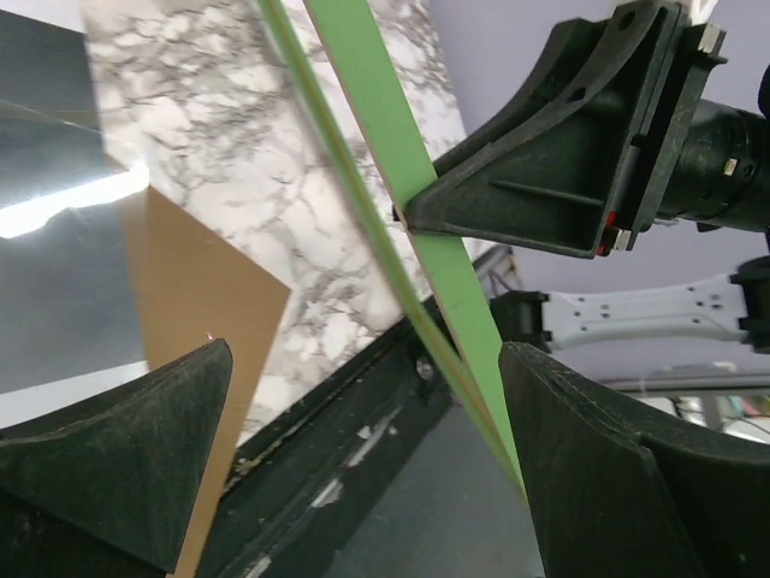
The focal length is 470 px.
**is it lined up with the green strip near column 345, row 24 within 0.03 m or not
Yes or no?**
No.

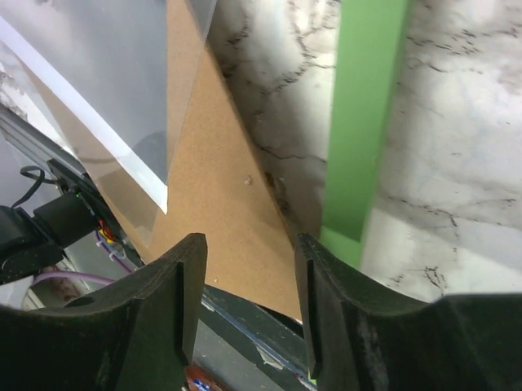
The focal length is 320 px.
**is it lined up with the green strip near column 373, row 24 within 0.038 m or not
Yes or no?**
No.

